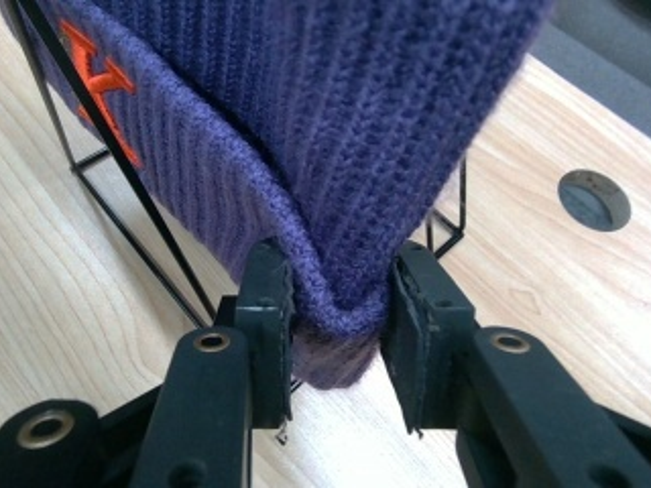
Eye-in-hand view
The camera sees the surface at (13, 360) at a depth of 21.4 centimetres.
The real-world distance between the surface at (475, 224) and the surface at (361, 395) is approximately 13.1 centimetres.
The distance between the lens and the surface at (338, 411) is 22.4 centimetres.
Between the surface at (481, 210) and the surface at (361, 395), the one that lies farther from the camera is the surface at (481, 210).
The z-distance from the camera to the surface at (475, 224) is 28.7 centimetres.
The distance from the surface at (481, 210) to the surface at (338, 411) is 15.7 centimetres.
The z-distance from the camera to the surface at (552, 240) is 28.8 centimetres.
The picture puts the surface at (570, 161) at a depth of 32.1 centimetres.
